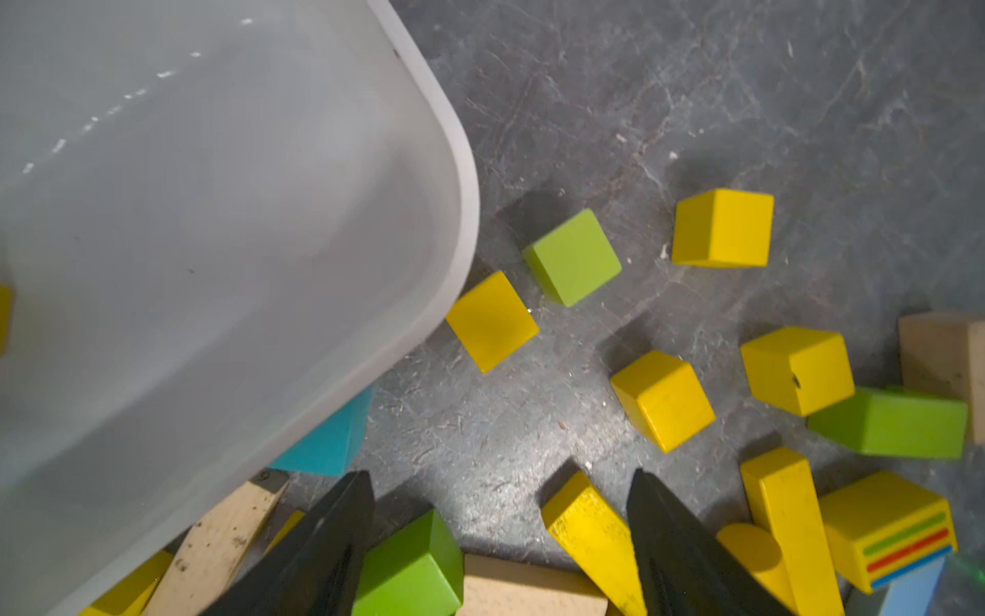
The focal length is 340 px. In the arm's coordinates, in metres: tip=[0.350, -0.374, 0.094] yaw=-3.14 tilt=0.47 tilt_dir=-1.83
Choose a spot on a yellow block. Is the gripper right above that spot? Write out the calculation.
Yellow block: pixel (658, 388)
Going straight down, the gripper lands at: (477, 403)
Offset right in the image ≈ 0.079 m
Offset up in the image ≈ 0.012 m
Image right, in the arm's axes = (cos(yaw), sin(yaw)) = (cos(-3.14), sin(-3.14)) = (-1.000, -0.002)
Image up, in the arm's axes = (-sin(yaw), cos(yaw)) = (0.002, -1.000)
Move = offset right · image right + offset up · image up = 0.079 · (-1.000, -0.002) + 0.012 · (0.002, -1.000) = (-0.079, -0.012) m
New position = tip + move = (0.350, -0.374) + (-0.079, -0.012) = (0.271, -0.386) m
Length of the move = √((-0.079)² + (-0.012)²) = 0.080 m
Lined up (within 0.02 m)? 0.080 ≥ 0.02, so no
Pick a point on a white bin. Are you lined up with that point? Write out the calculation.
White bin: pixel (241, 187)
Going straight down, the gripper lands at: (477, 403)
Offset right in the image ≈ -0.106 m
Offset up in the image ≈ 0.097 m
Image right, in the arm's axes = (cos(yaw), sin(yaw)) = (cos(-3.14), sin(-3.14)) = (-1.000, -0.002)
Image up, in the arm's axes = (-sin(yaw), cos(yaw)) = (0.002, -1.000)
Move = offset right · image right + offset up · image up = -0.106 · (-1.000, -0.002) + 0.097 · (0.002, -1.000) = (0.106, -0.097) m
New position = tip + move = (0.350, -0.374) + (0.106, -0.097) = (0.456, -0.471) m
Length of the move = √(0.106² + (-0.097)²) = 0.144 m
Lined up (within 0.02 m)? 0.144 ≥ 0.02, so no
